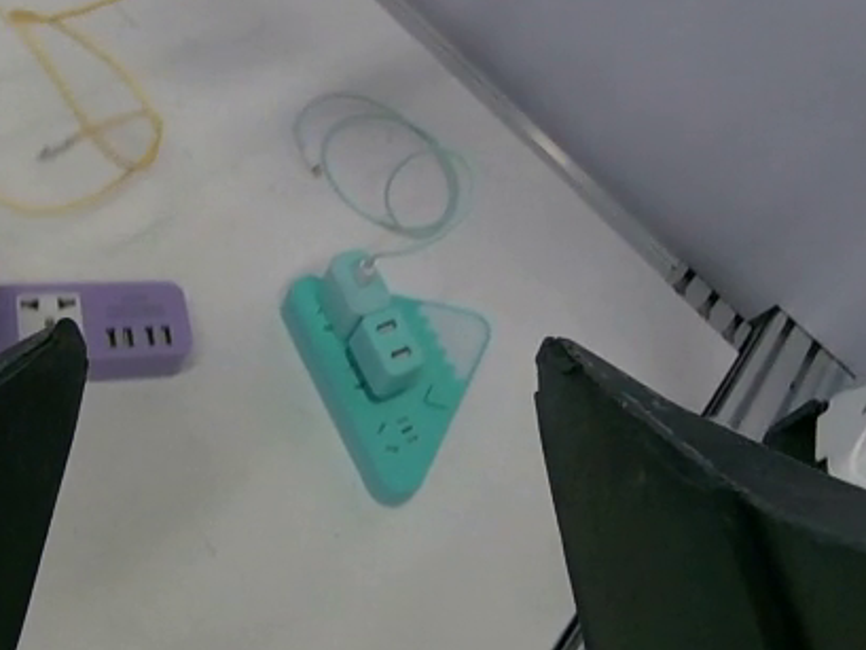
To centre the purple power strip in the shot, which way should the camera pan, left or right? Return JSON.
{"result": "left"}
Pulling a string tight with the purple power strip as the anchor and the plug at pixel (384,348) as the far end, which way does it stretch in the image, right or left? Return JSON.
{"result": "right"}
